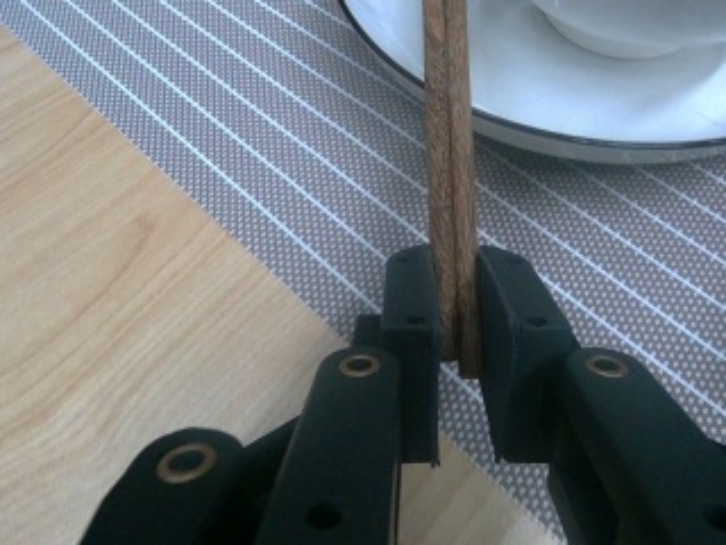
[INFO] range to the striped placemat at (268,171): 16.1cm
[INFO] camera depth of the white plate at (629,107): 14.6cm
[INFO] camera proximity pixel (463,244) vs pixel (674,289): pixel (463,244)
